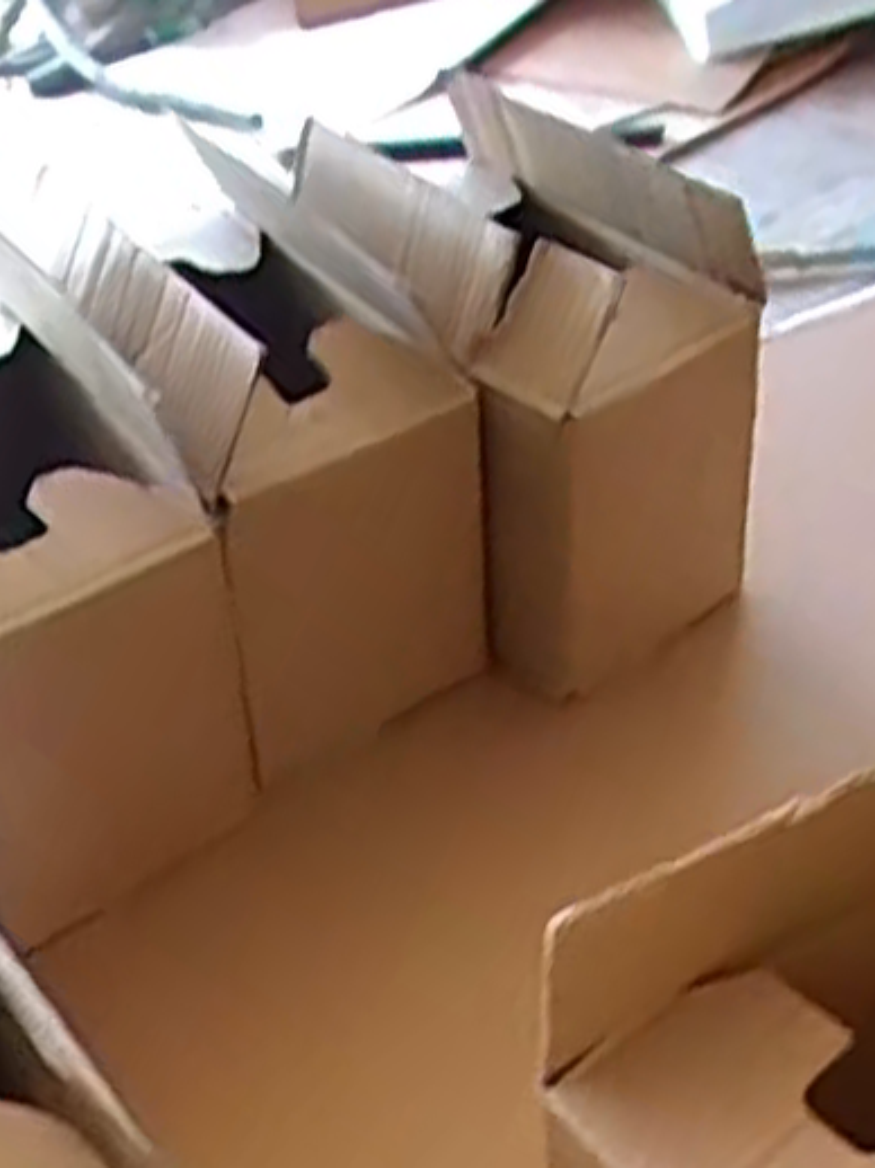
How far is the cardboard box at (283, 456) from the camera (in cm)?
77.5
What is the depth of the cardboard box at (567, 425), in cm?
81.8
